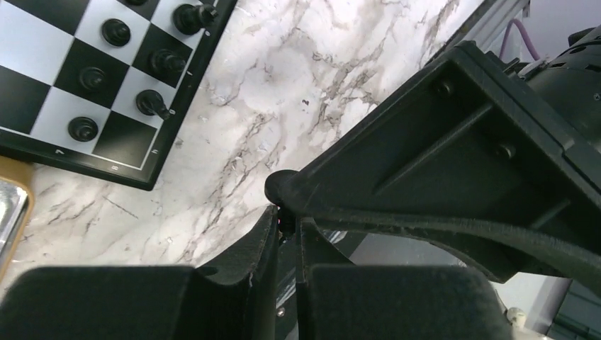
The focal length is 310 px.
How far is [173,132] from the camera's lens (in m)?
0.230

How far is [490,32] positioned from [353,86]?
36.9 centimetres

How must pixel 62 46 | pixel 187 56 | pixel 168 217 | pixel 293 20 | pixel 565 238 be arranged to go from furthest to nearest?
pixel 293 20, pixel 168 217, pixel 187 56, pixel 62 46, pixel 565 238

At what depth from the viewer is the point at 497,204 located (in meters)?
0.109

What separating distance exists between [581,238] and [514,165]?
32 millimetres

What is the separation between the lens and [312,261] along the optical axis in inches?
3.19

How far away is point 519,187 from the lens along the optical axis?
4.26 inches

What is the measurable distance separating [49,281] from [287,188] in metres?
0.089

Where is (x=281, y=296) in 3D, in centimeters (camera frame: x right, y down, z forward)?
(-2.7, 15.2, 38.0)

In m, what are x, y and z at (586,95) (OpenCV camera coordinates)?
(0.112, -0.031, 0.120)

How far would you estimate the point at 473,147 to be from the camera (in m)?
0.111

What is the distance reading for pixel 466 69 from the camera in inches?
4.01

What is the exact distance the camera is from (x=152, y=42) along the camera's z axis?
20.3 centimetres

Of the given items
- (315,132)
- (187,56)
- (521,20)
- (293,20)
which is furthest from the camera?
(521,20)

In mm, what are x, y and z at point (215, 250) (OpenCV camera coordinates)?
(-87, 76, 303)

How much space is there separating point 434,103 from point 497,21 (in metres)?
0.590

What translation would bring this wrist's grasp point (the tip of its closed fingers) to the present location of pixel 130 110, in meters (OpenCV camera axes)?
(-0.110, -0.061, 0.058)

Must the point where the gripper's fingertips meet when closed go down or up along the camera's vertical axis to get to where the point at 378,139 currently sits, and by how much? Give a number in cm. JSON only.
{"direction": "up", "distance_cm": 3.2}

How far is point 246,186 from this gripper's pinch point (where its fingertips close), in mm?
165

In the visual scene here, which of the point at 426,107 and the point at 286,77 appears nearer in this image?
the point at 426,107

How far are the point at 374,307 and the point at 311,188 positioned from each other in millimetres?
87

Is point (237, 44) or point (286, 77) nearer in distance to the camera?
point (237, 44)

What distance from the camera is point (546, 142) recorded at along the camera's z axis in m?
0.096

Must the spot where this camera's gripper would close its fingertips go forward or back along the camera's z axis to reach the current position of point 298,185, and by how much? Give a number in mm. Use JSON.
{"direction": "back", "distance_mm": 31}

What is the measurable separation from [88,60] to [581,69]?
0.838ft

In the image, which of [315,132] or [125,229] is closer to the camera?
[125,229]

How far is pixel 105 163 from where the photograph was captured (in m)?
0.206
